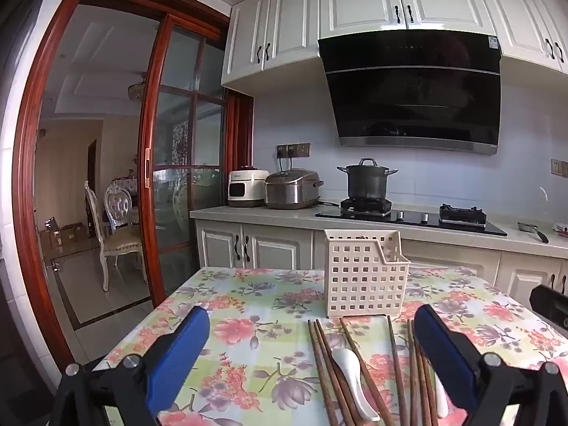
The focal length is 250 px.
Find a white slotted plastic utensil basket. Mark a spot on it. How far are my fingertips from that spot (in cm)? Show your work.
Where the fingertips would meet: at (311, 303), depth ≈ 13.1 cm
White slotted plastic utensil basket: at (365, 272), depth ≈ 41.1 cm
Forward = object depth − fingertip depth = 41.1 − 13.1 = 28.0 cm
Right of the fingertips ≈ 9.1 cm
Down from the fingertips ≈ 2.2 cm
Straight-line distance = √(forward² + right² + down²) = √(28.0² + 9.1² + 2.2²) = 29.5 cm
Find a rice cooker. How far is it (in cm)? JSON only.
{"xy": [247, 188], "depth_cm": 138.9}
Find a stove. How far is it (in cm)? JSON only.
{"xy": [461, 219], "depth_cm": 93.3}
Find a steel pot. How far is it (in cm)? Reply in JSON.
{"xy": [367, 179], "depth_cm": 108.2}
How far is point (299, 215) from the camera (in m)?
1.105
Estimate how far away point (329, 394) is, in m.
0.251
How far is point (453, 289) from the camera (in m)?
0.536
